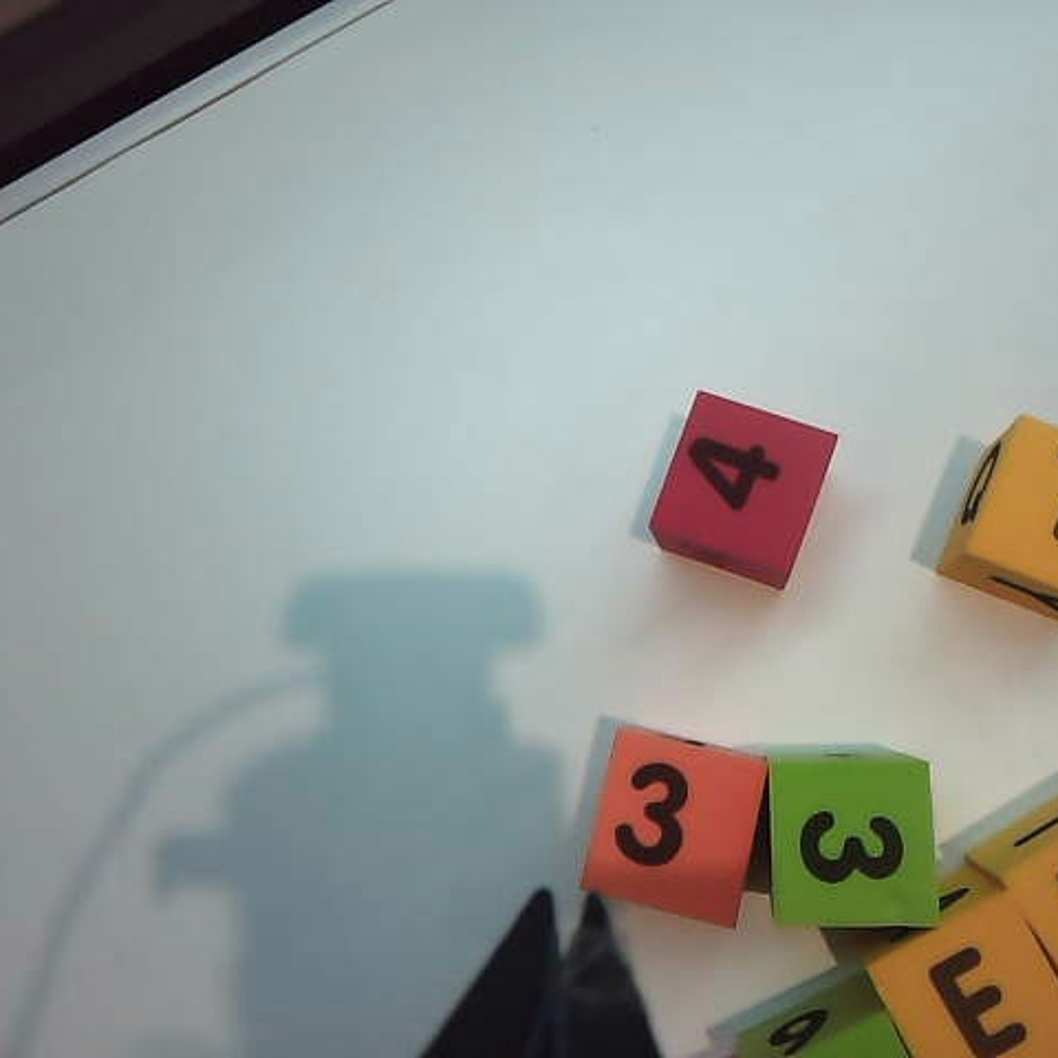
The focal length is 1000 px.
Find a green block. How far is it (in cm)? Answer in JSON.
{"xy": [851, 814], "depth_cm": 31.5}
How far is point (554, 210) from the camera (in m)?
0.41
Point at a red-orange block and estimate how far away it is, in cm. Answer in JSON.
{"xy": [679, 799], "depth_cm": 32.0}
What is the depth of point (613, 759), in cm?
32.3
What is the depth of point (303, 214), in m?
0.42
